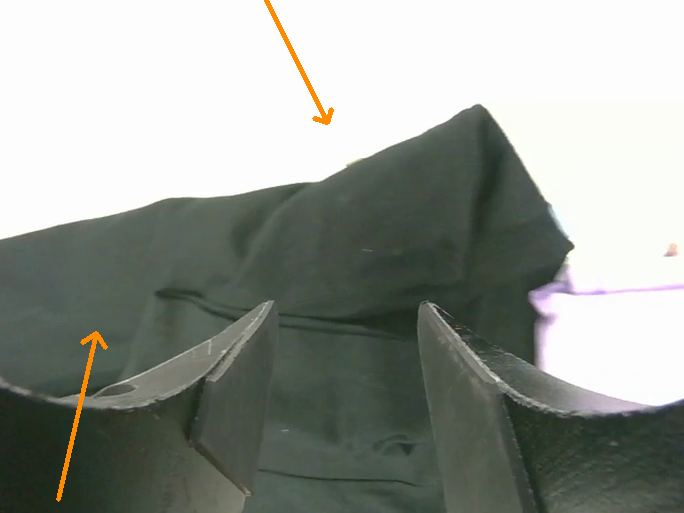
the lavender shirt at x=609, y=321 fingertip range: 11 centimeters
